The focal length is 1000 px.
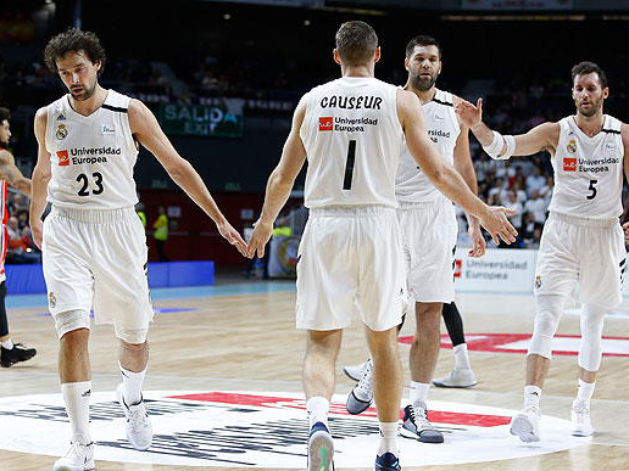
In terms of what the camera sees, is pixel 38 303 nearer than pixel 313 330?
No

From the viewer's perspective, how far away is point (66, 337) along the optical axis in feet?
16.5

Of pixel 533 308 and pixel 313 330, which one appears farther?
pixel 533 308

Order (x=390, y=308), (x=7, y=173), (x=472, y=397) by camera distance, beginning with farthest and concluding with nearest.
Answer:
1. (x=7, y=173)
2. (x=472, y=397)
3. (x=390, y=308)

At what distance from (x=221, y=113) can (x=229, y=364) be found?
21098 mm

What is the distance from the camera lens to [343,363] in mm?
9505

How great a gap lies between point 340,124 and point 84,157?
1.46m

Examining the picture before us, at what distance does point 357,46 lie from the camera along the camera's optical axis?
4.72m

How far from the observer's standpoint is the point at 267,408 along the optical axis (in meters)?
6.76

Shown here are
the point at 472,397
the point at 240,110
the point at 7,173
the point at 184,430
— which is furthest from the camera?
the point at 240,110

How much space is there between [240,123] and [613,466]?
83.6 feet

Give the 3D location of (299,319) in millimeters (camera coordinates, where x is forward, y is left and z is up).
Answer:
(4700, 71, -394)

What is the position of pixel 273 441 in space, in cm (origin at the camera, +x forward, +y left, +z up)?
(566, 23, -116)

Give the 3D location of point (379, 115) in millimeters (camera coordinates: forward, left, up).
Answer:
(4629, -301, 557)

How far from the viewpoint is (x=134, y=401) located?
5497 mm

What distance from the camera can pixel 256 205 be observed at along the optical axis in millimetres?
32056

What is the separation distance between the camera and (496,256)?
21.9 m

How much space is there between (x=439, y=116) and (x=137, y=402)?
8.72ft

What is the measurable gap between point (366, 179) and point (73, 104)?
5.71ft

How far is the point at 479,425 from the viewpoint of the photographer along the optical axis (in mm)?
6394

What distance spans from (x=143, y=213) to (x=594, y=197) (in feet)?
72.5

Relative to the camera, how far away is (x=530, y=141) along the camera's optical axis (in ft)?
20.8

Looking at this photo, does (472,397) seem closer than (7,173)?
Yes
